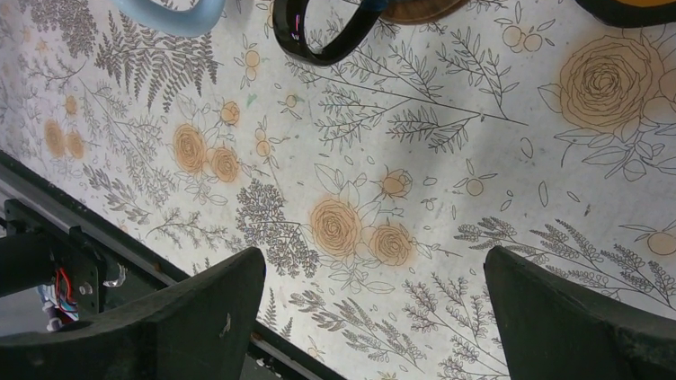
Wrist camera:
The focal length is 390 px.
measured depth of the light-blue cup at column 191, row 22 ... 22.4 centimeters.
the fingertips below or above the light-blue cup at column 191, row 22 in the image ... Below.
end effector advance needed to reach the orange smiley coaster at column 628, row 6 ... 8.9 centimeters.
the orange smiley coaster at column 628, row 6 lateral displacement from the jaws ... 10.8 centimeters to the right.
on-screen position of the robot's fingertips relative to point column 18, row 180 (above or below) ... Below.
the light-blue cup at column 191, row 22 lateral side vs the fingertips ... Left.
